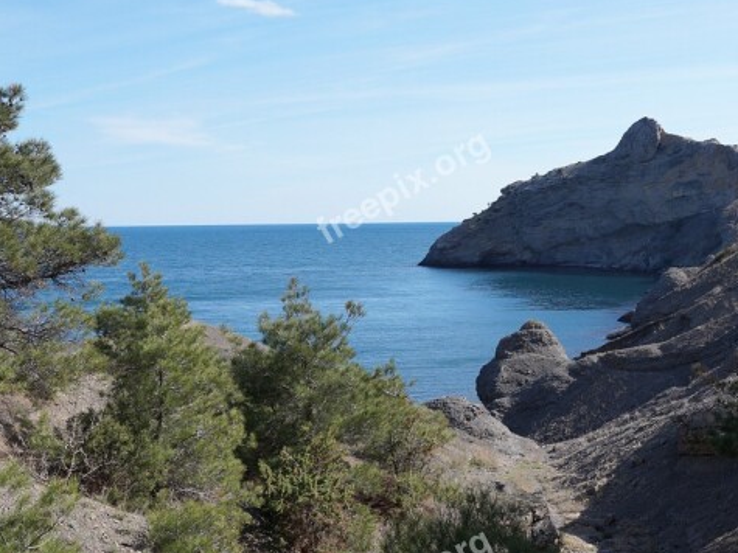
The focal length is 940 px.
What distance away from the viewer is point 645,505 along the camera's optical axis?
17986 millimetres

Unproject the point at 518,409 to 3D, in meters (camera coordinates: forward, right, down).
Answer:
(31.06, 4.96, 4.40)

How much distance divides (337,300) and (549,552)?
6312cm

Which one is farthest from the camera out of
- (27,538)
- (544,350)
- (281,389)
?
(544,350)

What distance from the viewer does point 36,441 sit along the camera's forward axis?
13015mm

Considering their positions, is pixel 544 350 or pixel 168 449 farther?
pixel 544 350

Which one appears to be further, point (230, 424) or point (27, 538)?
point (230, 424)

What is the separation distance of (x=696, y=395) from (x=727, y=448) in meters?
6.24

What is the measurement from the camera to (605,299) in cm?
7400

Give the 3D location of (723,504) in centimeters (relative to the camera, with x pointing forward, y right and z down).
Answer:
(1613, 618, 397)

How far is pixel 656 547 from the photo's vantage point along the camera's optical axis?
52.4ft

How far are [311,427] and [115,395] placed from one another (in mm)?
4030

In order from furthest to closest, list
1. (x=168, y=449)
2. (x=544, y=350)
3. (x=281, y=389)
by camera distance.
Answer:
(x=544, y=350) > (x=281, y=389) > (x=168, y=449)

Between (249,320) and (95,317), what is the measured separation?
41.5m

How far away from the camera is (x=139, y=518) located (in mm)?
12616

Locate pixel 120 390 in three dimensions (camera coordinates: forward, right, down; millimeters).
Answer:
(13876, -3545, 1630)

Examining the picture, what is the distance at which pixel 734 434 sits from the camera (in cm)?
1687

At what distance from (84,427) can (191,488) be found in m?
1.76

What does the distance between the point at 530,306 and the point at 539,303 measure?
232 cm

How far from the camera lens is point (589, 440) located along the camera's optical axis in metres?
25.6

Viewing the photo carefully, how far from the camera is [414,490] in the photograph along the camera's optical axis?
57.6ft

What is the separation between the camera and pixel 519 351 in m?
33.6

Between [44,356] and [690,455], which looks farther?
[690,455]
